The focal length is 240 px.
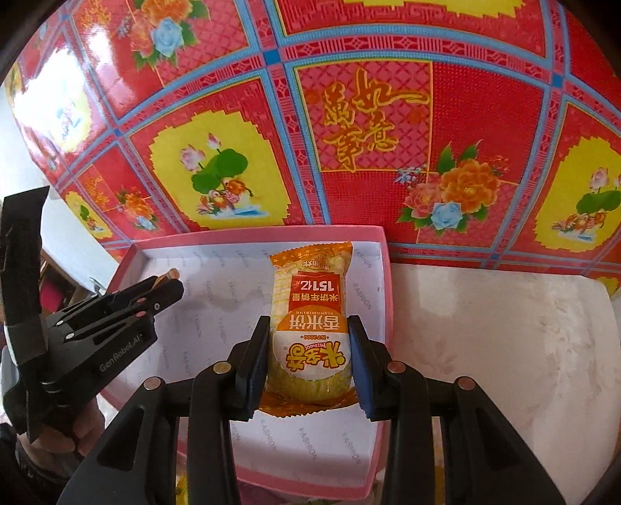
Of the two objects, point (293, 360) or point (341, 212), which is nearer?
point (293, 360)

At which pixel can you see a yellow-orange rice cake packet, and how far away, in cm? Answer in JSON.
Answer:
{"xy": [311, 311], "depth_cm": 11.1}

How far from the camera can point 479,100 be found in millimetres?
74

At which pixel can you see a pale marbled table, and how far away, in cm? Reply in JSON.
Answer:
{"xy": [505, 342], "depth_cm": 12.1}

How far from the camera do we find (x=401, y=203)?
0.469 feet

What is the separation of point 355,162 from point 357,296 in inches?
3.67

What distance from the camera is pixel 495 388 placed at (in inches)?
4.18

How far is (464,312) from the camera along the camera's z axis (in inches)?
5.73

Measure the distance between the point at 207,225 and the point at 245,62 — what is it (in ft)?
0.504

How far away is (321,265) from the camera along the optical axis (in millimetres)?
129

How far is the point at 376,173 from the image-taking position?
0.427ft

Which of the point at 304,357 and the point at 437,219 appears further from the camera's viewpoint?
the point at 437,219

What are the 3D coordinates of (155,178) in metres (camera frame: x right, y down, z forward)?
(-0.136, -0.071, 0.167)

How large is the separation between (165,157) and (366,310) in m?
0.190

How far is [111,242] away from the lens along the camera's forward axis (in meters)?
0.291

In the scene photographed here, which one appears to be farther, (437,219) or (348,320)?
(437,219)

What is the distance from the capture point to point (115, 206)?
0.208 meters

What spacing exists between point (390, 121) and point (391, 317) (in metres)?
0.105

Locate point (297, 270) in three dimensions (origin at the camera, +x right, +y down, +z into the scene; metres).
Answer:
(-0.007, 0.006, 0.127)
